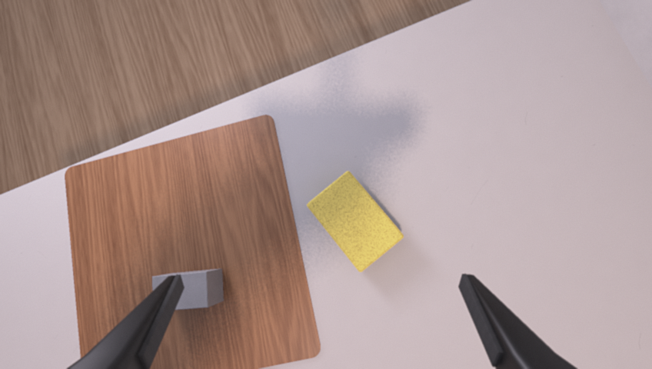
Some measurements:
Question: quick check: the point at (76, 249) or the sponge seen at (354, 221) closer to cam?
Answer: The sponge seen at (354, 221).

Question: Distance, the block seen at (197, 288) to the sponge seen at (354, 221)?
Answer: 0.177 m.

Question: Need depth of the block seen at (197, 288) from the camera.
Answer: 0.361 m.

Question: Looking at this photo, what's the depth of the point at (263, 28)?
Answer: 1.119 m.

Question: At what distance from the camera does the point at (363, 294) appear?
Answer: 0.378 m.

